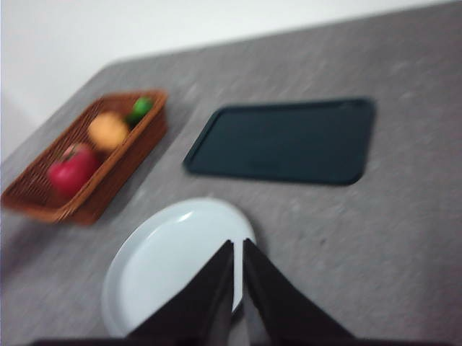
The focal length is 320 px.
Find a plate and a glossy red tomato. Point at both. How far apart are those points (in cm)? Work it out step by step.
Plate: pixel (167, 250), depth ≈ 40.5 cm
Glossy red tomato: pixel (68, 174), depth ≈ 49.7 cm
Difference in the image plane ≈ 19.4 cm
Depth difference = 49.7 − 40.5 = 9.2 cm
Total distance = √(difference in the image plane² + depth difference²) = √(19.4² + 9.2²) = 21.5 cm
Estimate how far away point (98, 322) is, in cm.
37.5
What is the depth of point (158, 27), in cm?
84.0
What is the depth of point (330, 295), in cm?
30.4
